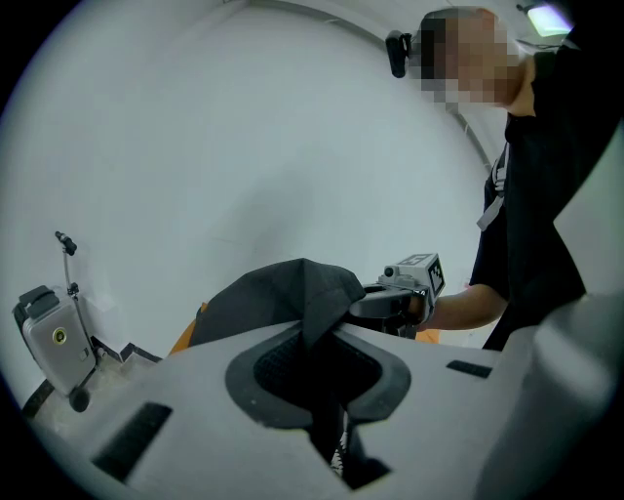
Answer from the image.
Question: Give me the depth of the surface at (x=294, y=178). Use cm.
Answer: 59.1 centimeters from the camera.

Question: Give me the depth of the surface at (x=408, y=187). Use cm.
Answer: 76.3 centimeters from the camera.

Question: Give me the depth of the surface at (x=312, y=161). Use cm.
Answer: 60.0 centimeters from the camera.

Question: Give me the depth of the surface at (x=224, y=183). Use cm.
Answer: 51.6 centimeters from the camera.

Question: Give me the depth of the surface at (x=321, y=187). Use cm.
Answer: 62.9 centimeters from the camera.

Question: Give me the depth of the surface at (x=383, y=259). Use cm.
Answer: 78.6 centimeters from the camera.

